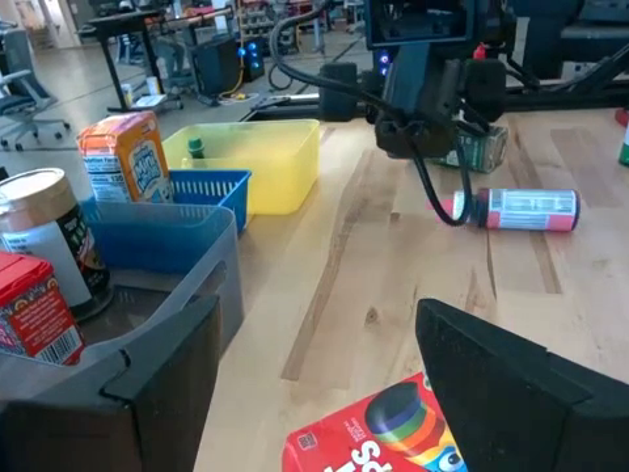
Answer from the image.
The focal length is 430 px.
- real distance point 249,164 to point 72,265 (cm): 21
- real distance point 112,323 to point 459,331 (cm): 32
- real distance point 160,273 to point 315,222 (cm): 17
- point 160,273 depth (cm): 39
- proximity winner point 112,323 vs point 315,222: point 112,323
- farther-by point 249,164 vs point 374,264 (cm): 6
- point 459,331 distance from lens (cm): 9
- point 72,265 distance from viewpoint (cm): 30
